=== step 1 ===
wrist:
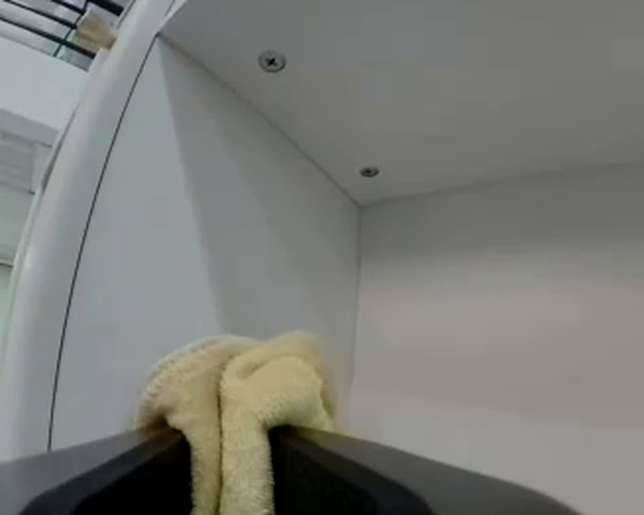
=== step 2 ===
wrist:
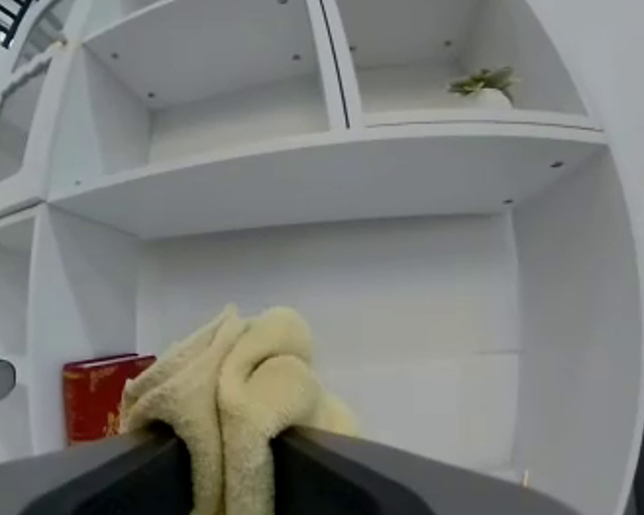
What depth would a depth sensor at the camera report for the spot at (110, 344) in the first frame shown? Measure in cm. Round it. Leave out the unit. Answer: 9
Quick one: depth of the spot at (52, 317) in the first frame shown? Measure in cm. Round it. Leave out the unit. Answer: 7
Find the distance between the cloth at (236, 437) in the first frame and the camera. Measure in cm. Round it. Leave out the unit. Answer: 8
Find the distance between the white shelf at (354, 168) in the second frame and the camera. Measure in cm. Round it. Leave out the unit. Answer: 33
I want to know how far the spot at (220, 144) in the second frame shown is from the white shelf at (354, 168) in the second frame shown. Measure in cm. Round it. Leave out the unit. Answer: 35
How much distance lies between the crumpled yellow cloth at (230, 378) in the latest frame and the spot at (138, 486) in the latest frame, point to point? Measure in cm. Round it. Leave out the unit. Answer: 5
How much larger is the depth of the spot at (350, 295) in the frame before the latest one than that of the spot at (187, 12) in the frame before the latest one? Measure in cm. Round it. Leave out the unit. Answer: 16
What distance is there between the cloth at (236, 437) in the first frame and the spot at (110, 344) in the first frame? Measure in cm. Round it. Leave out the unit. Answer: 6
